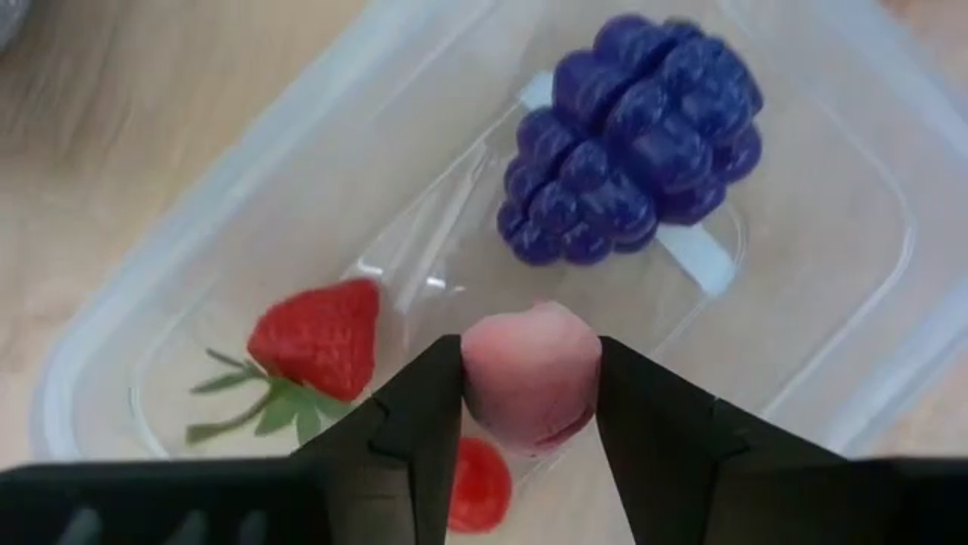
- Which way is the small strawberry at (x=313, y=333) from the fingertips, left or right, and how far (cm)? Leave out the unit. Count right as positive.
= -5.1
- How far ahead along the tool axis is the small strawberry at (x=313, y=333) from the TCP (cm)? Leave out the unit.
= 0.6
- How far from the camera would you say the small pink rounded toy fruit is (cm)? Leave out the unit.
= 9.3
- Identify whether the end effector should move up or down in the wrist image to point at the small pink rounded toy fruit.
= up
